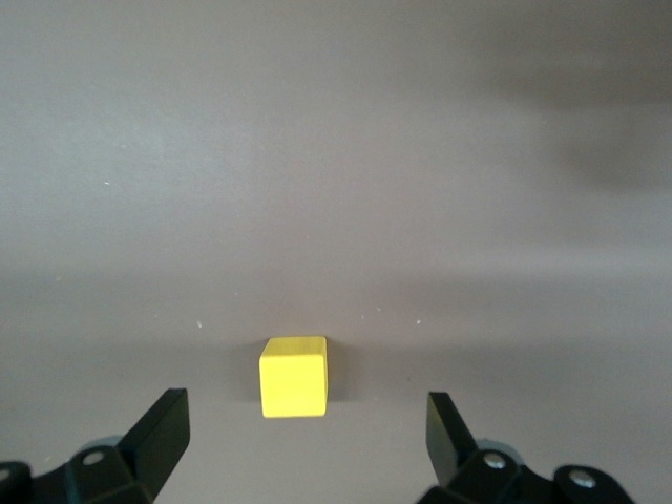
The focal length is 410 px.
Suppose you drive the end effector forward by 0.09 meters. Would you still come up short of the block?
Yes.
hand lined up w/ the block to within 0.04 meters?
No.
